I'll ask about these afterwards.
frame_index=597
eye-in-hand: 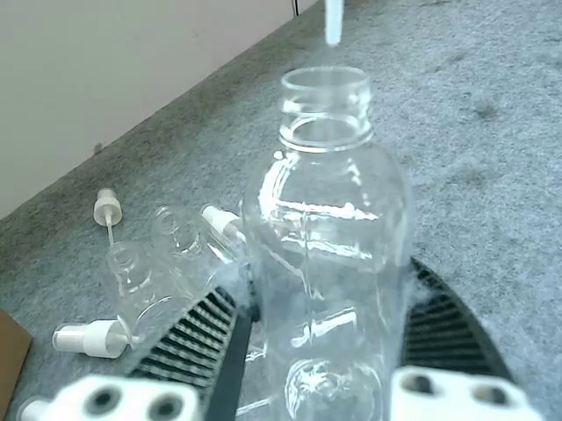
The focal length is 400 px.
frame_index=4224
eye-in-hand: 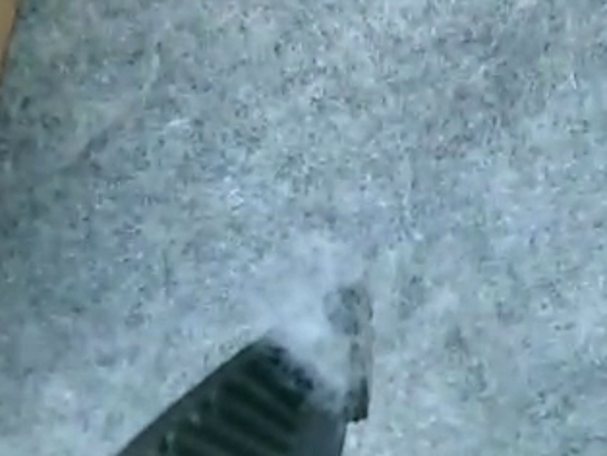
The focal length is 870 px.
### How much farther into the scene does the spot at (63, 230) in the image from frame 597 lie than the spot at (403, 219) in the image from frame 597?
~0.112 meters

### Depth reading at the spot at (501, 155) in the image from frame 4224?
~0.142 meters

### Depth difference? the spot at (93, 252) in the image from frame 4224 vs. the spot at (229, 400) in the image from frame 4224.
~0.056 meters

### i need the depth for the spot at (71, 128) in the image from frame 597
~0.446 meters

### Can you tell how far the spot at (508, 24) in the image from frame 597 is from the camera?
~0.432 meters

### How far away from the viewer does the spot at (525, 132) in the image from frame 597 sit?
~0.298 meters

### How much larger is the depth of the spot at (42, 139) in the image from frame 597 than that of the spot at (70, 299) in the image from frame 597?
~0.129 meters

